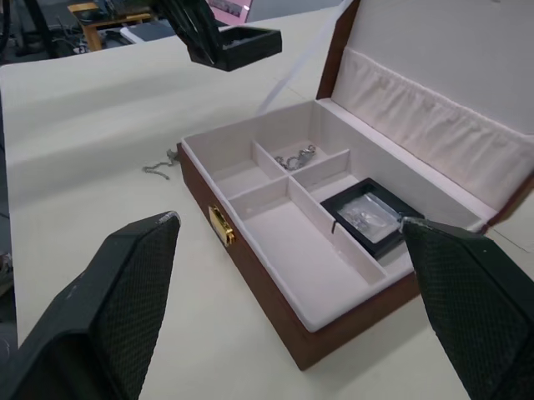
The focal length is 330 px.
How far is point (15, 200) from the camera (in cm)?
33.9
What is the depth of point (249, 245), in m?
0.23
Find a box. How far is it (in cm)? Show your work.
Location: (319, 287)
Endpoints: (237, 268), (446, 99)
Apparent span = √((446 − 237)² + (268 − 99)²) = 269 px
Physical span ≈ 22.7 cm
Distance from the camera = focal length × physical span / apparent span = 330 × 22.7 / 269 = 27.8 cm
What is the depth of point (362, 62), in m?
0.34
